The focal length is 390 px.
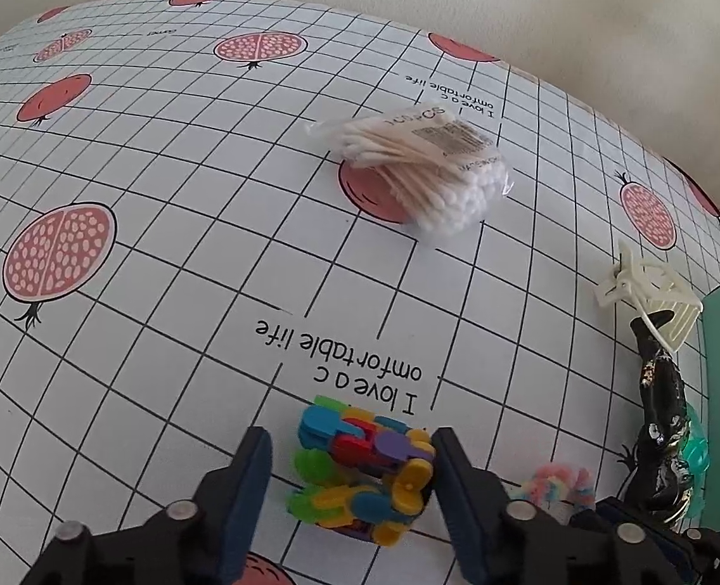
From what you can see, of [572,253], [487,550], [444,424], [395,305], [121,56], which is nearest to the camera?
[487,550]

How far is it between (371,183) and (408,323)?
7.8cm

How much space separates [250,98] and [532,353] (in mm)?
217

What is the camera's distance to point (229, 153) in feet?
0.634

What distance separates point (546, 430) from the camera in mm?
144

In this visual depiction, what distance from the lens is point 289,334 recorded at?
0.488ft

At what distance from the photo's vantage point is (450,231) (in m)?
0.168

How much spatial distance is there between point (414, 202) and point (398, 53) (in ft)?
0.630

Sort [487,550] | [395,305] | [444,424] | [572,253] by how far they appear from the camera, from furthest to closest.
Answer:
[572,253], [395,305], [444,424], [487,550]

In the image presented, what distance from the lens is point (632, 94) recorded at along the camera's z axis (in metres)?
0.312

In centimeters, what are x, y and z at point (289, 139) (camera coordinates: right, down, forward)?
(-3.8, -8.6, 20.4)

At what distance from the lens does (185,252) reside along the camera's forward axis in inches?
6.32

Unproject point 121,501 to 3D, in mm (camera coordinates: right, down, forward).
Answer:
(-87, 74, 107)

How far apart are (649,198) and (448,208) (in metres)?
0.220

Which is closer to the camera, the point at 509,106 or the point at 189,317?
the point at 189,317

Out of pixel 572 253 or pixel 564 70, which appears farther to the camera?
pixel 564 70

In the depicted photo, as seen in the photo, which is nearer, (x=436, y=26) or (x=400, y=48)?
(x=400, y=48)

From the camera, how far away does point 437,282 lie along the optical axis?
6.68 inches

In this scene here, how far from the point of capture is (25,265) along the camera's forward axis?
146 mm

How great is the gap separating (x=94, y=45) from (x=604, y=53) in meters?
0.514

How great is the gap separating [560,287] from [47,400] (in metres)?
0.244

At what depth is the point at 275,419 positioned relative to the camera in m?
0.132

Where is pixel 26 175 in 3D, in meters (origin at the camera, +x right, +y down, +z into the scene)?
(-0.212, -0.085, 0.175)
